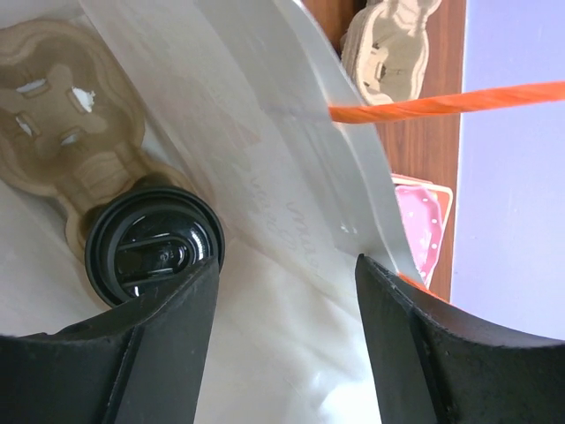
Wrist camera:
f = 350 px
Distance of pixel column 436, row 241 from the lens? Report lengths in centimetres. 54.4 centimetres
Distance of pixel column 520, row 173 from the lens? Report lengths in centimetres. 51.8 centimetres
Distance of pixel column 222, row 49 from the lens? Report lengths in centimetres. 11.4 centimetres
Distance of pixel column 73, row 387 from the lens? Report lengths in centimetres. 5.4 centimetres
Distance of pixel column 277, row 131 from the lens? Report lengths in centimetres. 12.9 centimetres
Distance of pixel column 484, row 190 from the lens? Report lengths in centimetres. 57.2 centimetres
